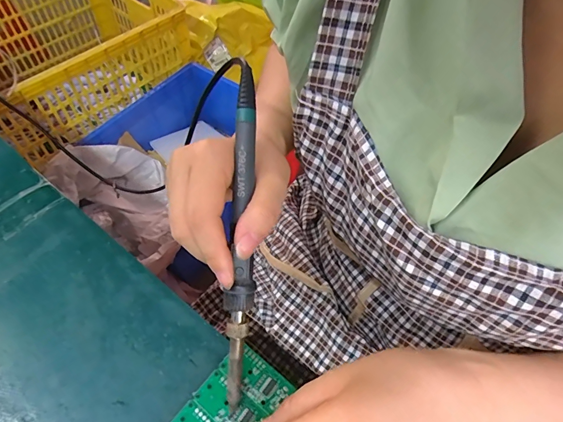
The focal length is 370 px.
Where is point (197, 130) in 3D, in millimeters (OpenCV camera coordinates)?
(-282, -272, 1247)

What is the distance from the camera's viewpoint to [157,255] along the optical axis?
2.479 feet

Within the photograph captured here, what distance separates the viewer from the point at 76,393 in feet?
0.78

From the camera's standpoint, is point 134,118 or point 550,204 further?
point 134,118

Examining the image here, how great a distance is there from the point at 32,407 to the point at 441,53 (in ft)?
1.01

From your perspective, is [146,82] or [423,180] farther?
[146,82]

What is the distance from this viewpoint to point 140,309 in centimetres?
26.7

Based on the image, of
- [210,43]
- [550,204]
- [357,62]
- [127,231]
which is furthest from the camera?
[210,43]

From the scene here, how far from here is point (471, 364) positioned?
0.662 ft

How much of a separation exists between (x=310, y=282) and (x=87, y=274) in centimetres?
18.7

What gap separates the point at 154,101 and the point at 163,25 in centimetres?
20.5

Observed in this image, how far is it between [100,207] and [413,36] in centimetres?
76.4

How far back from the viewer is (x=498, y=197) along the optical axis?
0.17 meters

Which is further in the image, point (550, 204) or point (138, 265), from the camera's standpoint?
point (138, 265)

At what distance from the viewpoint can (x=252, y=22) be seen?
3.793 feet

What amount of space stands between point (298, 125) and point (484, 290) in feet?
0.47

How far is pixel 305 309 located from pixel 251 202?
171mm

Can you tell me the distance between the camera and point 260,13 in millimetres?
1156

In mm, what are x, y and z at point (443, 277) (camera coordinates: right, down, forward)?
(85, 34, 193)

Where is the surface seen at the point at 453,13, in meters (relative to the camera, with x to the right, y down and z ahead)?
(0.084, -0.097, 0.176)

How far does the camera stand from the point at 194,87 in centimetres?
116.9

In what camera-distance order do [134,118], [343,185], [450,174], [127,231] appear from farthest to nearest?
[134,118]
[127,231]
[343,185]
[450,174]

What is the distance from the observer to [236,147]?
0.22 meters
